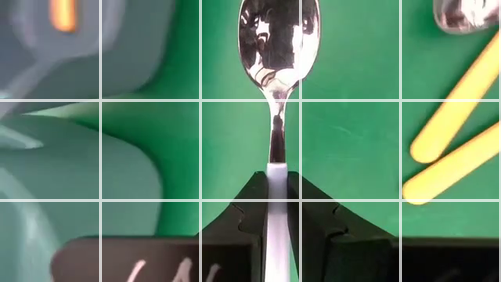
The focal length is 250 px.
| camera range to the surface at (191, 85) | 8 in |
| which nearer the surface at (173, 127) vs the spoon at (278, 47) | the spoon at (278, 47) |
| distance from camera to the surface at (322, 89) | 7 in |
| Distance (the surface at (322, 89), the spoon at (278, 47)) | 4 in |
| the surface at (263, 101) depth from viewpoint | 8 in |
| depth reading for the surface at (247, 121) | 8 in |
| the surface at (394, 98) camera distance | 7 in |
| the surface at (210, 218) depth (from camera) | 9 in |
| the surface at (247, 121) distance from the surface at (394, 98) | 4 in |
